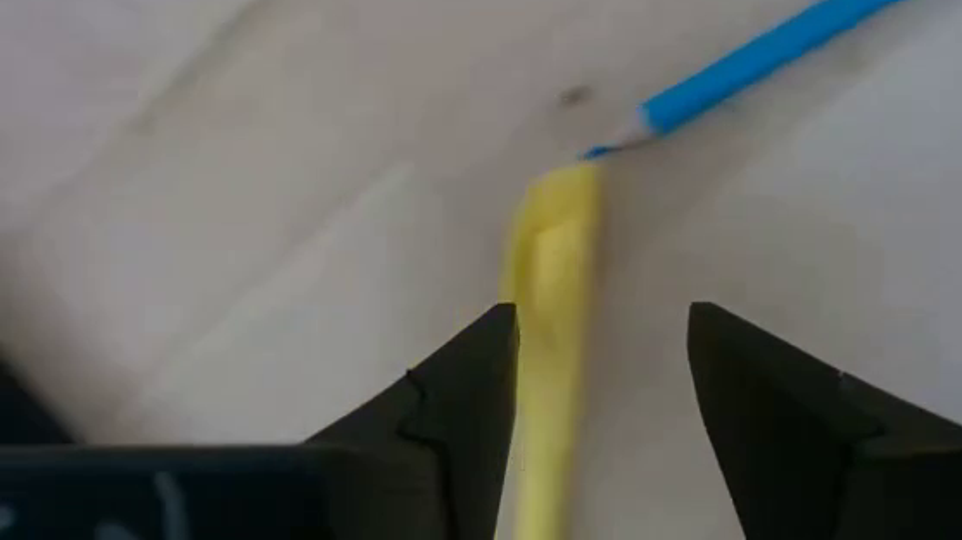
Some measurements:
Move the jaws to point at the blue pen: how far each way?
Right 0.024 m; up 0.047 m

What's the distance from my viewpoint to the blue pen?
0.111 m

